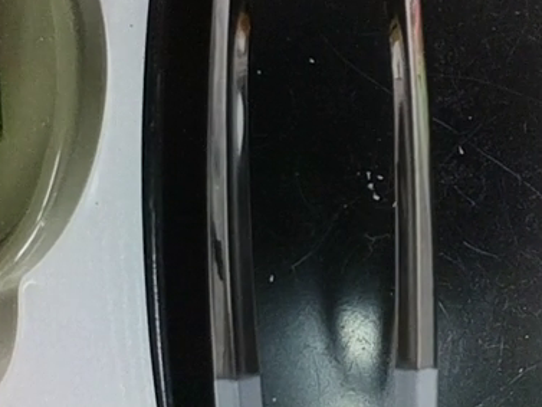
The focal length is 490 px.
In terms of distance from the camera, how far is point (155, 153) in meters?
0.14

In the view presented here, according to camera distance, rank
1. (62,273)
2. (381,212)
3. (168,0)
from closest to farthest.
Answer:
(168,0)
(381,212)
(62,273)

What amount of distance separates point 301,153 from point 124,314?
8.9 centimetres

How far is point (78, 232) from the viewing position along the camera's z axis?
0.573ft

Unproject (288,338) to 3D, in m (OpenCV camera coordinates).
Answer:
(0.005, 0.046, 0.165)

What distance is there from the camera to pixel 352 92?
0.486 feet

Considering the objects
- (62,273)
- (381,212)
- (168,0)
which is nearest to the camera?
(168,0)

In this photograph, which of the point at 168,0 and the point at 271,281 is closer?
the point at 168,0

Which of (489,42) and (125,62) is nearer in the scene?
(489,42)

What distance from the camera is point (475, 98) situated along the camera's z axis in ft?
0.46

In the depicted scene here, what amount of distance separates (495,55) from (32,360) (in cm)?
21.3

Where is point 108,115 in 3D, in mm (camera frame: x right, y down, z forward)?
(-57, -30, 165)

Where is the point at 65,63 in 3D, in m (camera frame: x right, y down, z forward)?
(-0.069, -0.046, 0.152)

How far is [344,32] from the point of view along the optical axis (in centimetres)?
14.6

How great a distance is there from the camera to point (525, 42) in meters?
0.14

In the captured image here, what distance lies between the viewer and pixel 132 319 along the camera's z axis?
0.578 ft

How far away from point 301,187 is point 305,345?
54 millimetres

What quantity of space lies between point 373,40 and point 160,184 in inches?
3.03

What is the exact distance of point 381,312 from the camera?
0.517 ft

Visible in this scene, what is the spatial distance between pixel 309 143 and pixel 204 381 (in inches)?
3.60

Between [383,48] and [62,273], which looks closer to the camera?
[383,48]

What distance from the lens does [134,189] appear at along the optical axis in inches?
6.59

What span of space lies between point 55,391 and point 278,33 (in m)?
0.17
